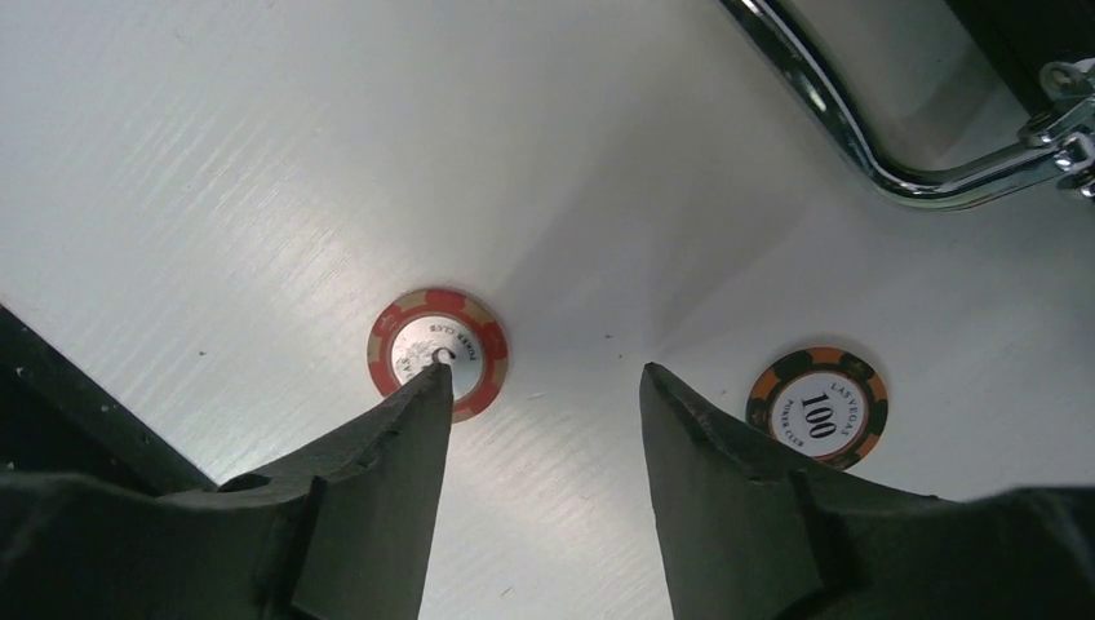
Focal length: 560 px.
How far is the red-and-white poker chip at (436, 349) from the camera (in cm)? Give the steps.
Real size: about 4.0 cm
Endpoints: (373, 326), (505, 374)
Apparent size = sqrt((505 - 373)^2 + (374 - 326)^2) = 140 px
Depth = focal length * real size / apparent size = 560 * 4.0 / 140 = 16.0 cm
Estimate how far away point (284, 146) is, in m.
0.15
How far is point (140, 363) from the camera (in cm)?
16.3
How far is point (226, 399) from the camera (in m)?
0.17
